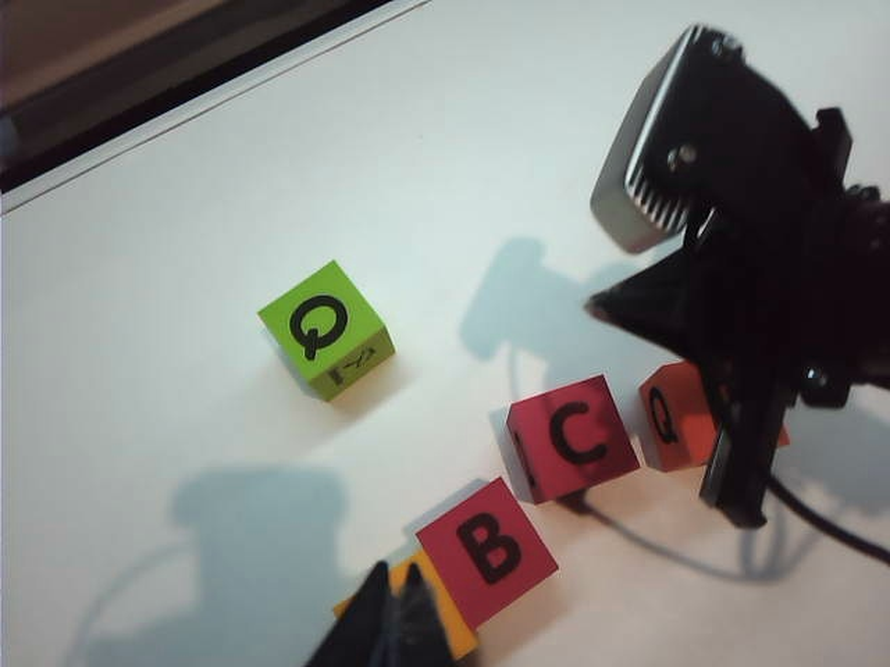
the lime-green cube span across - 50 mm
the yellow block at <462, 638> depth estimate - 293 mm
